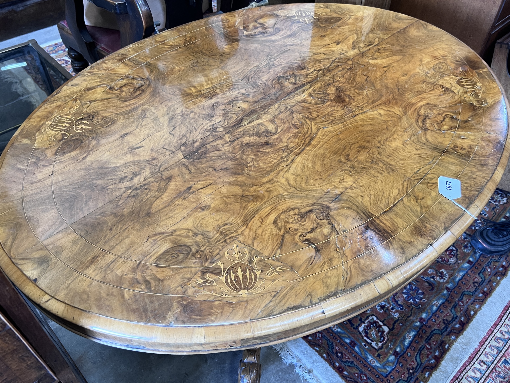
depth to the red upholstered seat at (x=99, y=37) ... 274.0 cm
